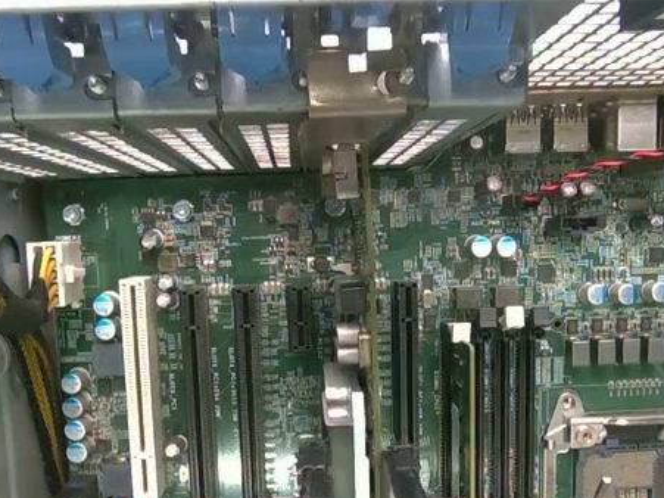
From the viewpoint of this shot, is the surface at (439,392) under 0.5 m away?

Yep

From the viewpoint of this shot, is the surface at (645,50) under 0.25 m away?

Yep

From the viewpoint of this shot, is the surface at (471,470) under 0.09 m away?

Nope

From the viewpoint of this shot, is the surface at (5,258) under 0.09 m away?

Nope

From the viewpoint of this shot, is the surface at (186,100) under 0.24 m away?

Yep

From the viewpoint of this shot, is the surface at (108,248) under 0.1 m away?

Nope

